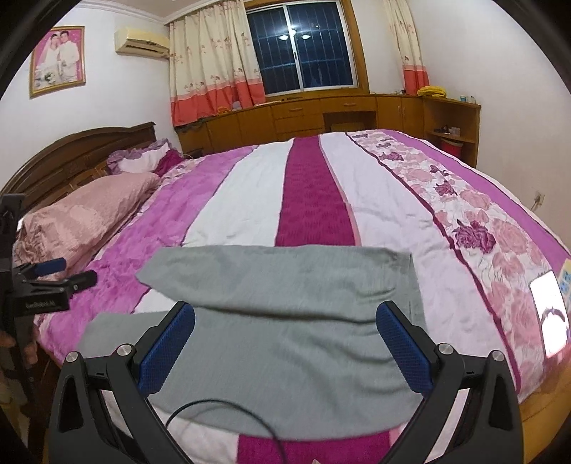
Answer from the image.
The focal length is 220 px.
Q1. Looking at this photo, what's the depth of the spot at pixel [228, 112]? (Unit: centimeters)
A1. 209

Q2. i need the depth for the spot at pixel [183, 77]
(Unit: centimeters)
A2. 189

Q3. Which is the more distant of the spot at pixel [200, 86] and the spot at pixel [231, 271]?
A3. spot at pixel [200, 86]

Q4. Find the distance between the spot at pixel [141, 131] and the camera. (Unit: centimeters)
A4. 153

Q5. Measure the straight-line distance from the spot at pixel [231, 271] to the spot at pixel [200, 86]. (Unit: centimeters)
A5. 262

Q6. Tell me the distance between the camera and the spot at pixel [131, 283]. (Unit: centimeters)
A6. 45

Q7. What depth does the camera see the spot at pixel [122, 234] at? (Unit: centimeters)
A7. 71

